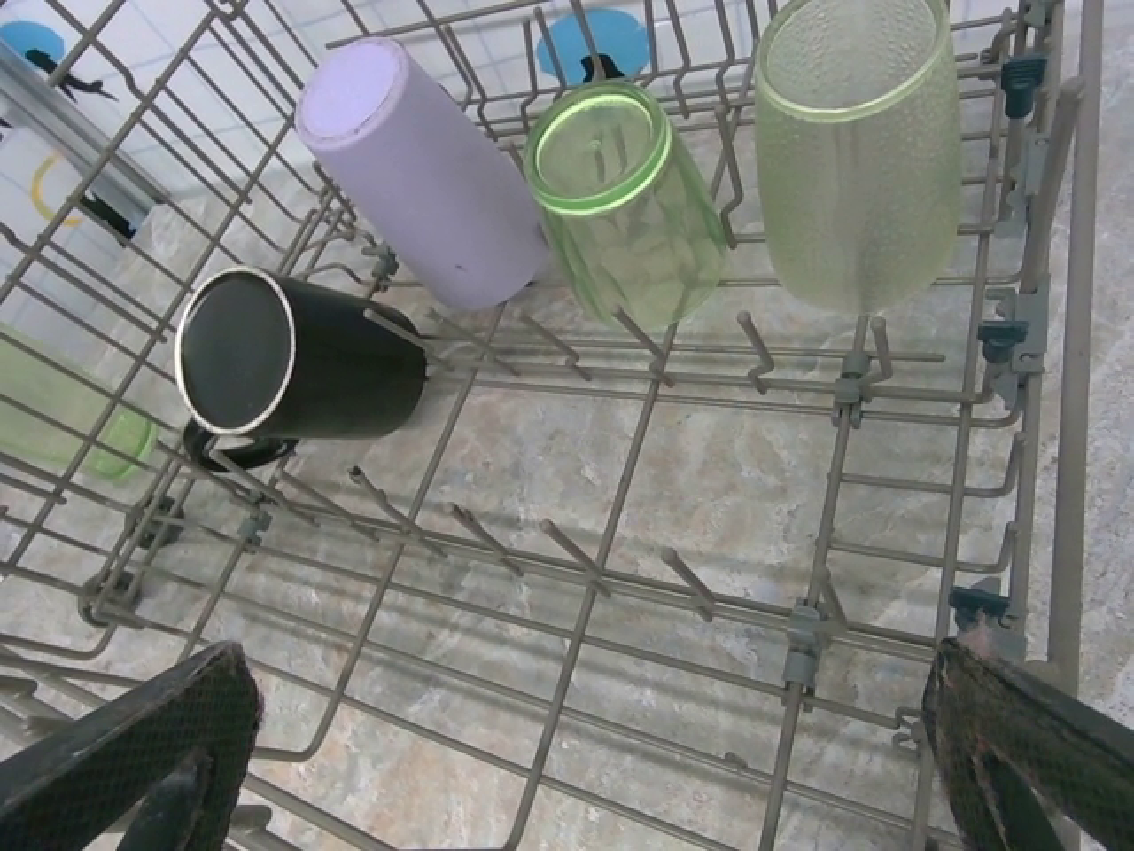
Q1. If the black mug drifted to the right in the image and the green tumbler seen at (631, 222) didn't move, would the two get closer horizontally?
A. no B. yes
A1. B

Q2. Suppose I flip the picture like a mirror. Where does the green tumbler land relative to the black mug: right or left?
A. right B. left
A2. B

Q3. Reading the photo row by row from the bottom, which of the black mug or the green tumbler would you reach first?
A. the black mug B. the green tumbler
A3. A

